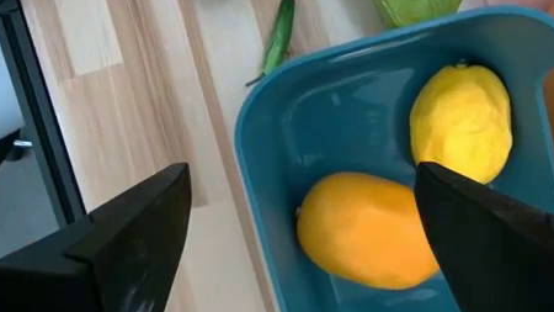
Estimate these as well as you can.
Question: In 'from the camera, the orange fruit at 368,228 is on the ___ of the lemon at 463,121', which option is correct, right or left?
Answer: left

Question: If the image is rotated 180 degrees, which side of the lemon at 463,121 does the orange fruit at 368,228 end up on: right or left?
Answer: right

